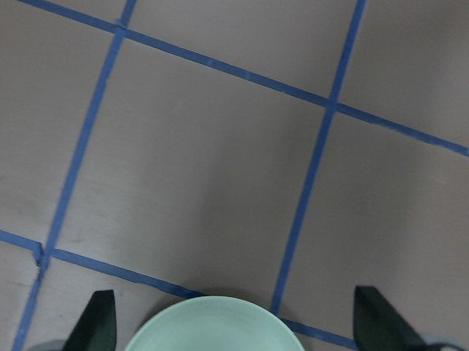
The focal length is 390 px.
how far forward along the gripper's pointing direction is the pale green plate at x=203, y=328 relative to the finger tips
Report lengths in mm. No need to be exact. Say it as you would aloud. Two hundred twenty-four millimetres.
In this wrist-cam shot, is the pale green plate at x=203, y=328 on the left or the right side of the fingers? Left.
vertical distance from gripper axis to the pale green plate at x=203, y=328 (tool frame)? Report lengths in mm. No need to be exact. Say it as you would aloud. Down: one hundred forty-one millimetres.
